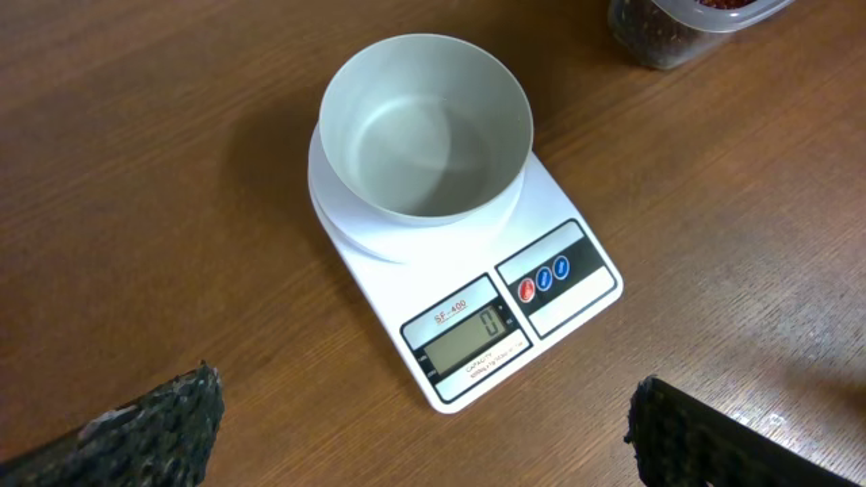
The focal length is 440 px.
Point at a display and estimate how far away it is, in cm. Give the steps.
Position in the image: (476, 332)
Edge pixels: (431, 362), (498, 317)
Span in the image = √((498 − 431)² + (362 − 317)²) = 81 px
Physical span ≈ 5.1 cm
Depth = focal length × physical span / span in the image = 440 × 5.1 / 81 = 27.7 cm
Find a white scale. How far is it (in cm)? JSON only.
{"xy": [485, 284], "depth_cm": 28.4}
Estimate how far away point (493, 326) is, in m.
0.280
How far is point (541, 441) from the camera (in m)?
0.277
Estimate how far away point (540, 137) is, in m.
0.346
